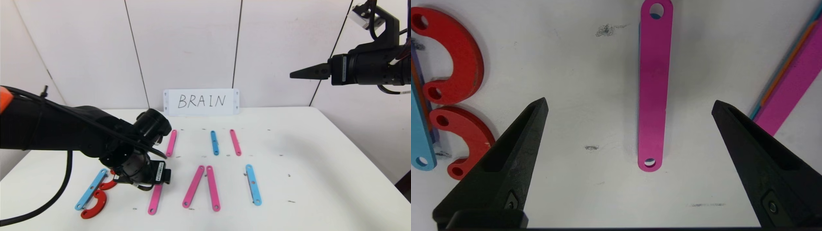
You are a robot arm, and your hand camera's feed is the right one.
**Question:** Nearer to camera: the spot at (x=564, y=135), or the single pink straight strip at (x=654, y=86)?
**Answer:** The single pink straight strip at (x=654, y=86), it seems.

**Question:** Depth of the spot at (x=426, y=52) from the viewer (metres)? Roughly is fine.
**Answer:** Maybe 0.15m.

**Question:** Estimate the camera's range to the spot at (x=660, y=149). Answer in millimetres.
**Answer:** It's 170mm away.

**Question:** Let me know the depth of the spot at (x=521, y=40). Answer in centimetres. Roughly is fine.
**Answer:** About 15cm from the camera.

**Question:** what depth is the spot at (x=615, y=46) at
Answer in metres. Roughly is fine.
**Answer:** Maybe 0.15m.

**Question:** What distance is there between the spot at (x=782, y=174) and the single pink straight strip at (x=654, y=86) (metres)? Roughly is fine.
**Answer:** About 0.09m apart.

